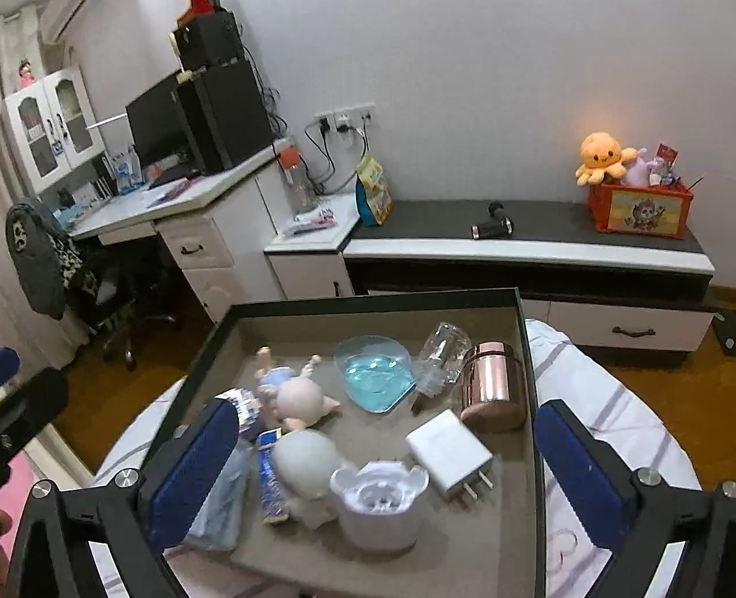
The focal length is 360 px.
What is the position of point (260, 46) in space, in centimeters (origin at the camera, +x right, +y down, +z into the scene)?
(-42.2, -96.5, 106.3)

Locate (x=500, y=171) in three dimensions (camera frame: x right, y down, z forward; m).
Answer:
(0.454, -0.443, 1.117)

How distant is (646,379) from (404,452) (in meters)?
1.11

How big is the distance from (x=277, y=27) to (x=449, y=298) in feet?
4.24

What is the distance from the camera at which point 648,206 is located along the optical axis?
78.1 centimetres

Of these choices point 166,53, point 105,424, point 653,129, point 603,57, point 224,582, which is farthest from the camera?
point 105,424

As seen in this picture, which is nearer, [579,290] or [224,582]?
[224,582]

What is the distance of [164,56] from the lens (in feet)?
3.89

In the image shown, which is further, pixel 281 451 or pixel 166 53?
pixel 166 53

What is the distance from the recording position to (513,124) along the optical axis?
3.262 ft

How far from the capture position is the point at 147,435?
30.6 cm

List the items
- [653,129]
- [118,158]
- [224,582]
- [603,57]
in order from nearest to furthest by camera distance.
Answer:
[224,582]
[603,57]
[653,129]
[118,158]

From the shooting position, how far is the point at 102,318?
4.717 ft

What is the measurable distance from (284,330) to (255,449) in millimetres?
125

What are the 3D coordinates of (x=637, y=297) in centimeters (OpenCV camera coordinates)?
(77.2, -0.7, 80.7)

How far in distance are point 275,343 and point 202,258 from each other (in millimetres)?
899

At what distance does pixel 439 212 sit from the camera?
1.18 metres

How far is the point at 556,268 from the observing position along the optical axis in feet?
2.87

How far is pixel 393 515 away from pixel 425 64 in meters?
1.20

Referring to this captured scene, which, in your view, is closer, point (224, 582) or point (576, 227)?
point (224, 582)

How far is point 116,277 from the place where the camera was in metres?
1.46

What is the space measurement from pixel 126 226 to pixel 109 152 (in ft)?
3.77

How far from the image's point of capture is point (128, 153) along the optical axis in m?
1.63
